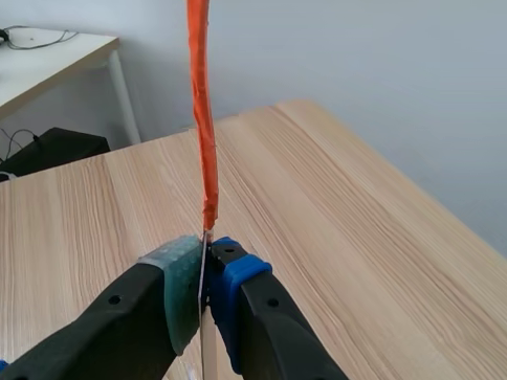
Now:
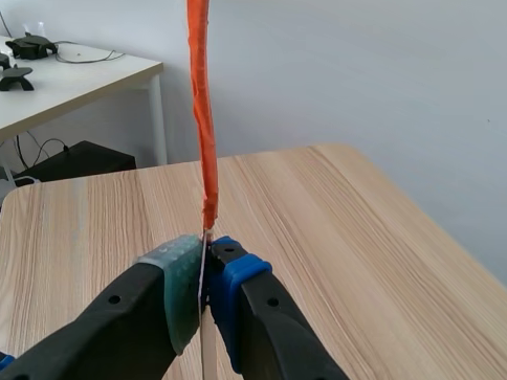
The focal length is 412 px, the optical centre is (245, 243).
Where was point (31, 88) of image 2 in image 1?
out of view
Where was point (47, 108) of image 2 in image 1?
[6, 101]
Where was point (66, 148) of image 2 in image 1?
[36, 137]
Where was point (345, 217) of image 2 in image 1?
[310, 177]
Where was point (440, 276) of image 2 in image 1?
[405, 225]
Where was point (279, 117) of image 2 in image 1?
[243, 80]
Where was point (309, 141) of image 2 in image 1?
[276, 101]
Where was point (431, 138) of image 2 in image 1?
[394, 84]
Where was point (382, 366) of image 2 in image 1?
[351, 318]
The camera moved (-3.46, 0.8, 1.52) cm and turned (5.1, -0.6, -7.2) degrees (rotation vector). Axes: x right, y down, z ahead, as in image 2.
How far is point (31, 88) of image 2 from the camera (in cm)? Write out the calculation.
In image 1: out of view, so can't triangulate
Depth by eye ≈ 92.4 cm
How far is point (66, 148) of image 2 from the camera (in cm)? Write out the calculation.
In image 1: (36, 137)
Lens distortion: small
Corrected for the turn = (36, 137) rotated by (-5.1, 0.6, 7.2) degrees = (58, 151)
Parallax in x = 58 - 66 = -8 px, too small to triangulate
Depth by eye ≈ 125.2 cm
